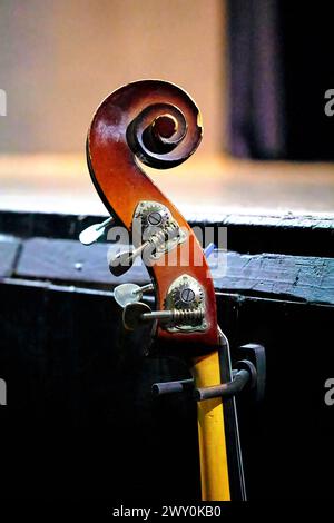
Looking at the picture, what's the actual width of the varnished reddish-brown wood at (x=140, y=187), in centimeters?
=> Approximately 11.8 cm.
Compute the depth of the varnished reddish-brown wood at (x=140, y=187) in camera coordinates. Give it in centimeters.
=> About 143.8 cm from the camera.
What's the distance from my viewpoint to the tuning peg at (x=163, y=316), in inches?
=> The camera is 55.7 in from the tuning peg at (x=163, y=316).
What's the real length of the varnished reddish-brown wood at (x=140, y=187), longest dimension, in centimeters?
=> Roughly 30.0 cm at its longest.
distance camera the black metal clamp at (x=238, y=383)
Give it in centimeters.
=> It's 149.2 cm away.
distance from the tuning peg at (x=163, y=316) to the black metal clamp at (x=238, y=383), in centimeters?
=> approx 14.1 cm
